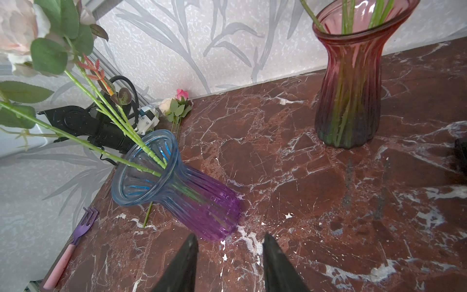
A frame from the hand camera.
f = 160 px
Q: If the gripper swept sideways toward the purple vase near (197,198), which of its sides, right or left, would the gripper reach last, as seen from the camera?
(A) right
(B) left
A: B
Q: Lowering the maximum range of a depth filter until one of the stem near (146,218) or the purple vase near (197,198) is dropped, which goes first?
(A) the purple vase
(B) the stem
A: B
Q: Assuming identical actual sizes, which would cover more pixels: the stem near (146,218) or the purple vase near (197,198)?
(A) the stem
(B) the purple vase
A: B
